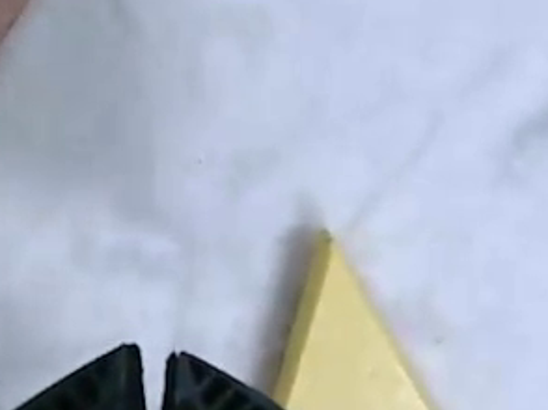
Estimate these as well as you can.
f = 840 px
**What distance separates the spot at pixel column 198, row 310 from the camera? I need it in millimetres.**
Estimated at 150 mm.

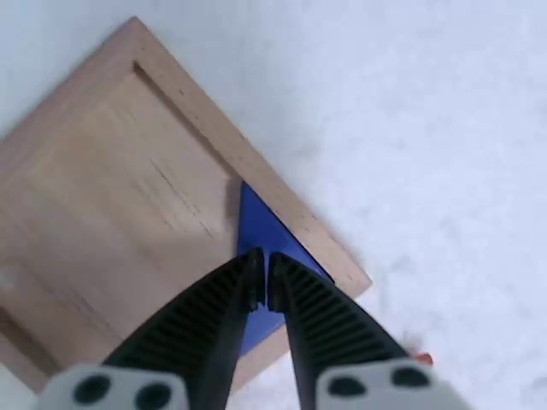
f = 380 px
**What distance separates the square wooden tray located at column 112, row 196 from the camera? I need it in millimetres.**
Estimated at 148 mm.

